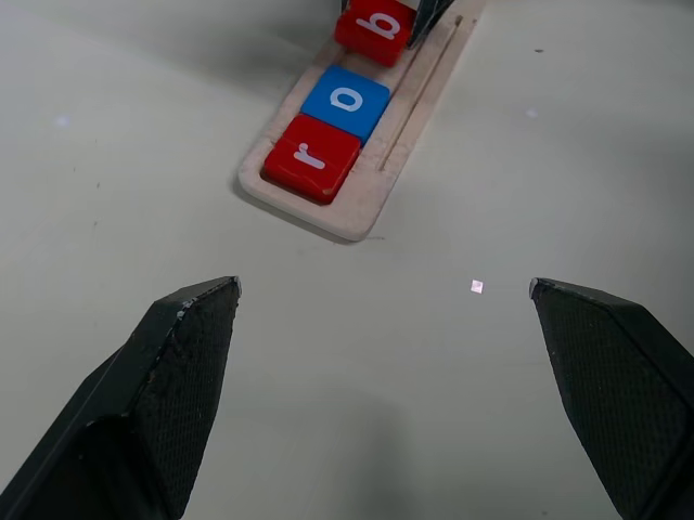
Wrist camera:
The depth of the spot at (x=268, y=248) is 16.3 cm.
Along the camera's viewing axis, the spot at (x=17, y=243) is 15.4 cm out.
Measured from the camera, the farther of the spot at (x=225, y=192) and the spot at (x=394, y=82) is the spot at (x=394, y=82).
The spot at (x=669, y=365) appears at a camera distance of 6.2 cm.
